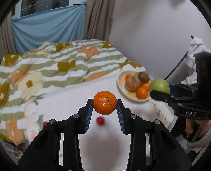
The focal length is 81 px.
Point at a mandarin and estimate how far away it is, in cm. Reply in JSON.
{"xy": [104, 102], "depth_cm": 10.3}
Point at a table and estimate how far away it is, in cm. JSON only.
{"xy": [65, 102], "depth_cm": 28.8}
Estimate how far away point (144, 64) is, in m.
0.94
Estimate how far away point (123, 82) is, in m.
0.41
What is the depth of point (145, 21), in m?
0.67
